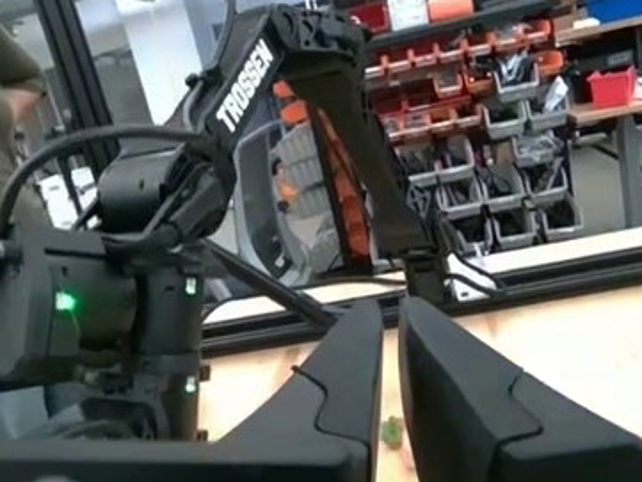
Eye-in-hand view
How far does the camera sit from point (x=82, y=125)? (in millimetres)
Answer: 703 millimetres
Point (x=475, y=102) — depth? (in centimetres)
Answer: 206.6 centimetres
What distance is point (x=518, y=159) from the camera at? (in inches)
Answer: 81.5 inches
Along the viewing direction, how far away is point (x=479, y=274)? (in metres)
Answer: 0.742 metres
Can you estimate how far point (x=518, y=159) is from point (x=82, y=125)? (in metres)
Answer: 1.708 metres
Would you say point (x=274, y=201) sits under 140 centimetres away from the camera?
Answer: no
